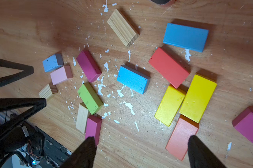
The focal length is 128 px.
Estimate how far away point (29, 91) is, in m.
0.406
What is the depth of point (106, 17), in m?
0.258
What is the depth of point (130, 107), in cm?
25.2
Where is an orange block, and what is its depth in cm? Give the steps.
Pixel: (178, 136)
Edges: (172, 155), (190, 119)
Apparent span = √((190 − 172)² + (155 − 119)²) = 40 px
True span ≈ 6.4 cm
Distance = focal length × true span / apparent span = 128 × 6.4 / 40 = 20.5 cm
